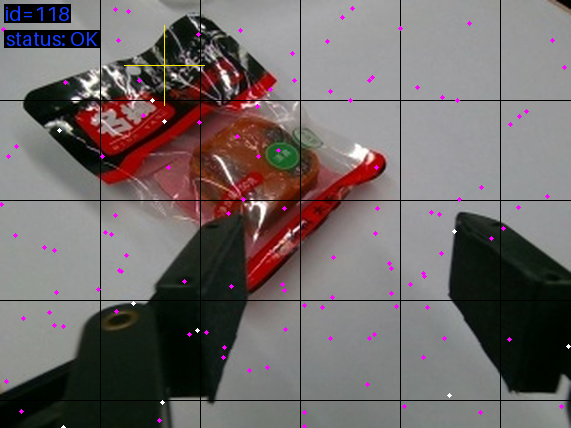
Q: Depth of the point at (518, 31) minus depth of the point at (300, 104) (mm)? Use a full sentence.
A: Subtracting the depth of the point at (300, 104) from that of the point at (518, 31) gives 77 millimeters.
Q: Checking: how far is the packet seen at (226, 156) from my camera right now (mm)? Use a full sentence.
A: The scene depth at the packet seen at (226, 156) is 205 millimeters.
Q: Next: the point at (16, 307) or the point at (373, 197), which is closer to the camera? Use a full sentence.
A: When the point at (16, 307) and the point at (373, 197) are compared by distance to the camera, the closer is the point at (16, 307).
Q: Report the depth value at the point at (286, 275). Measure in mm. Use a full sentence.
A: Relative to the camera, the point at (286, 275) sits at a depth of 190 millimeters.
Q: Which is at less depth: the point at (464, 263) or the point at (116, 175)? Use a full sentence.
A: Of the point at (464, 263) and the point at (116, 175), the one in front from the camera's view is the point at (464, 263).
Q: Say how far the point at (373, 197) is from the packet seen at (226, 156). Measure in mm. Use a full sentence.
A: The packet seen at (226, 156) lies at a distance from the point at (373, 197) of about 85 millimeters.
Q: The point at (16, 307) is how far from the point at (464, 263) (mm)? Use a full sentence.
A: The actual distance between the point at (464, 263) and the point at (16, 307) is close to 180 millimeters.
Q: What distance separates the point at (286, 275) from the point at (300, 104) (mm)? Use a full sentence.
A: The straight-line distance between the point at (286, 275) and the point at (300, 104) is 121 millimeters.
